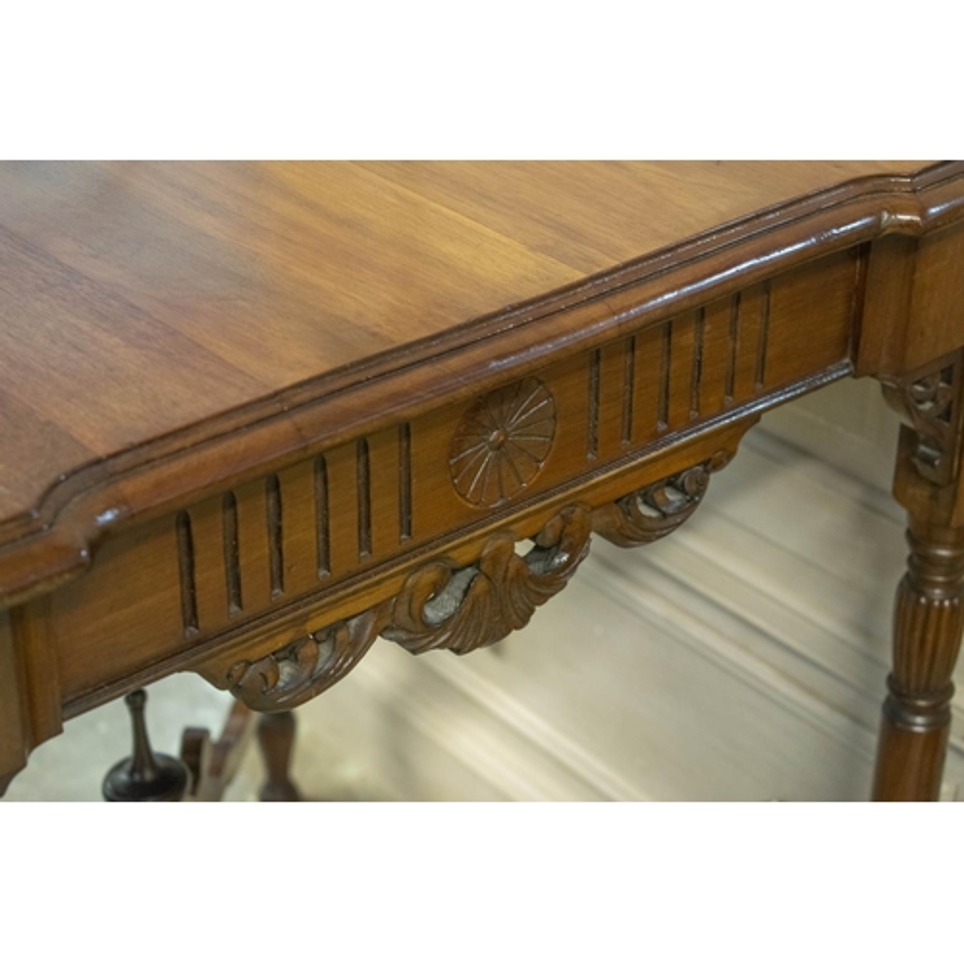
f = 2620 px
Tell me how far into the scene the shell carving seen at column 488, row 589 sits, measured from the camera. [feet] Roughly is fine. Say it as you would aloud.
Five feet
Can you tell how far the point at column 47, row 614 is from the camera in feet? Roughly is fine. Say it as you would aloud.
Four feet
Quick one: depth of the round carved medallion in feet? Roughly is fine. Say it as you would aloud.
Five feet
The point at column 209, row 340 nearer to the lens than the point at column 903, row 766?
Yes
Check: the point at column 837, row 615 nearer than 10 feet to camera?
Yes
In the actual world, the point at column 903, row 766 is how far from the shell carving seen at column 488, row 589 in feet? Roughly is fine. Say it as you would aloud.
Two feet
